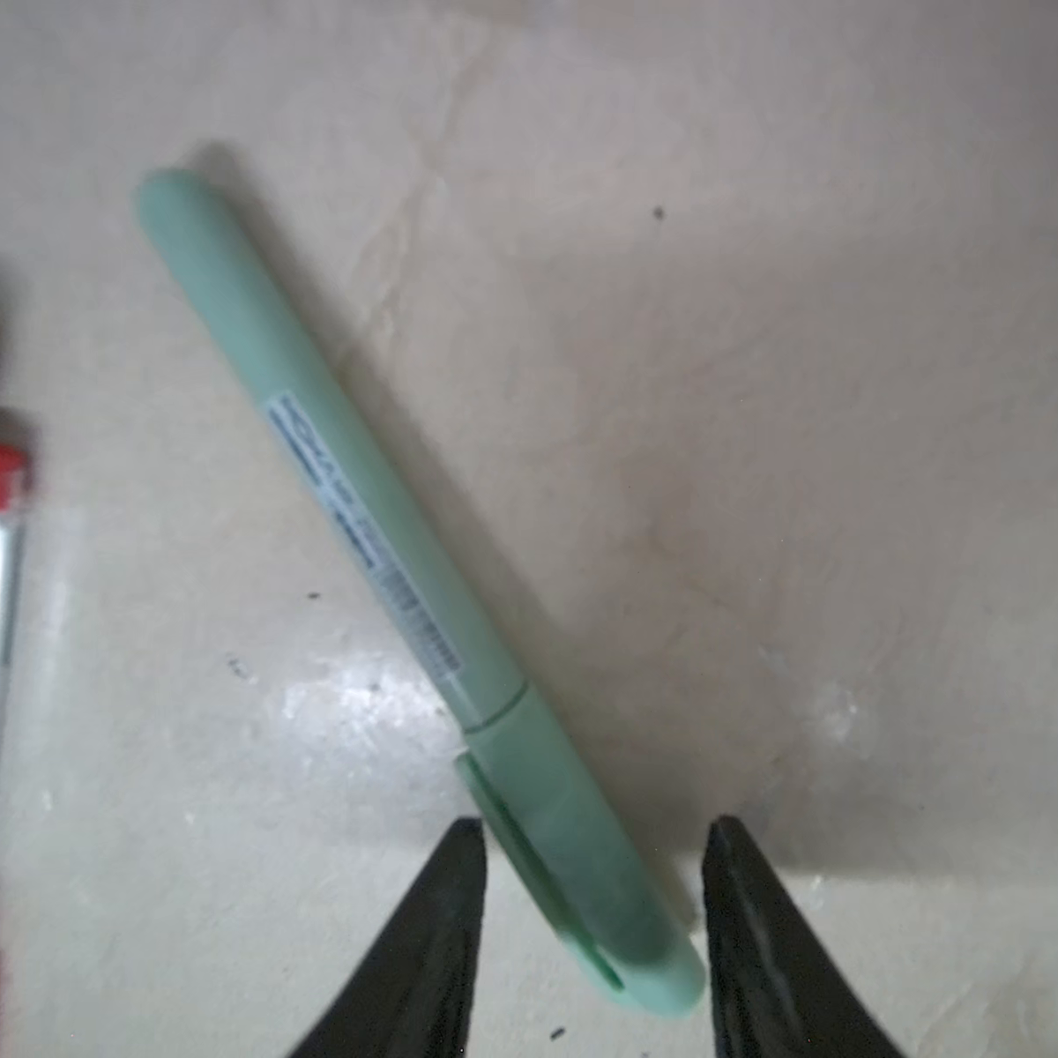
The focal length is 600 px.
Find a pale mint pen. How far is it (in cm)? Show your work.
Pixel: (544, 806)
Endpoints: (155, 173), (671, 1014)
Apparent size = sqrt((671 - 155)^2 + (1014 - 173)^2) = 987 px
Actual size ≈ 14.3 cm
Distance from the camera = focal length * actual size / apparent size = 600 * 14.3 / 987 = 8.7 cm
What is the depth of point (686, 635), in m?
0.095
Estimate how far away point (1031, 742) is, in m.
0.096
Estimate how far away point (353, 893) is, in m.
0.109
